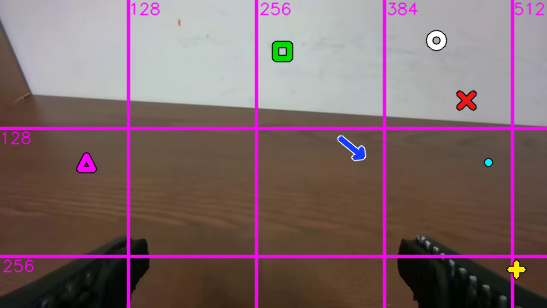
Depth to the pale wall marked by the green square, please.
0.556 metres.
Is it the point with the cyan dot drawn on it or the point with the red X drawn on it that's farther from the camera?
The point with the red X drawn on it.
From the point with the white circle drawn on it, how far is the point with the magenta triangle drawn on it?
0.659 metres.
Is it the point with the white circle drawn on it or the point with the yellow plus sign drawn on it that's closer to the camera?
The point with the yellow plus sign drawn on it.
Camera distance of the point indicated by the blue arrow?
0.471 metres.
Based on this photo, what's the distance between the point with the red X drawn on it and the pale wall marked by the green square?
0.419 metres.
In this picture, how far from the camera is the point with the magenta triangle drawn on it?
0.407 metres.
